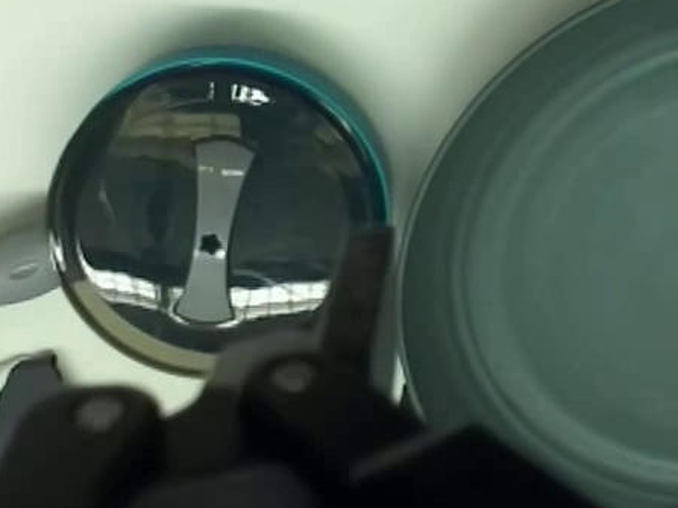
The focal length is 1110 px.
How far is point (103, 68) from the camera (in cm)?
39.3
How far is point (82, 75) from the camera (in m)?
0.39
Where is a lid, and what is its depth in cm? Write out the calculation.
Position in the image: (217, 184)
Endpoints: (61, 271), (371, 135)
Size in pixels = sqrt((371 - 61)^2 + (271 - 135)^2) = 339 px
Physical size ≈ 11.9 cm
Distance = focal length * physical size / size in pixels = 1110 * 11.9 / 339 = 39.0 cm
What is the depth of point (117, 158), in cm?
37.5
